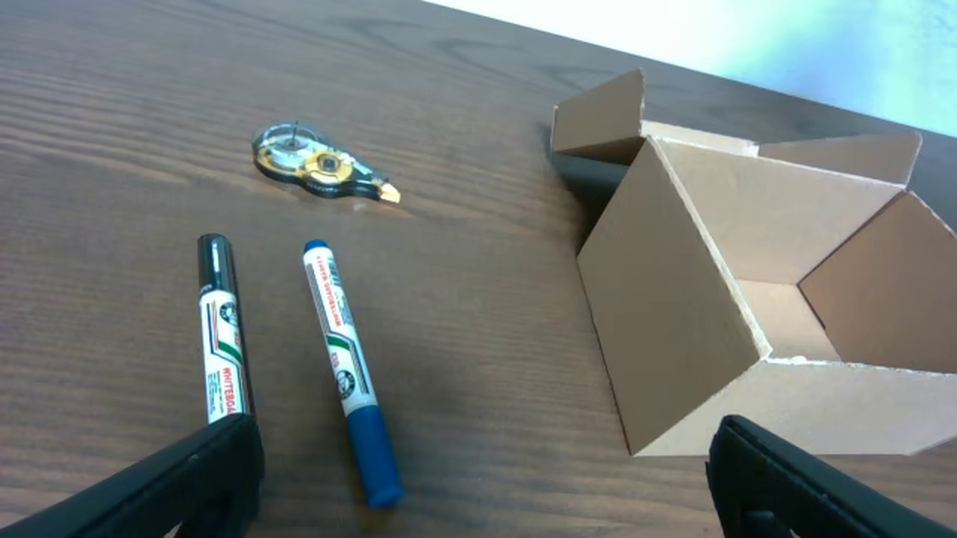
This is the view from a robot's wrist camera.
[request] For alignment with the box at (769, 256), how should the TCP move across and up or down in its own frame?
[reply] Right: 19.8 cm, then down: 6.5 cm
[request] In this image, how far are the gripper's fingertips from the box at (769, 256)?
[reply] 31.2 cm
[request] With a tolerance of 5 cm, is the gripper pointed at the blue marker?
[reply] No
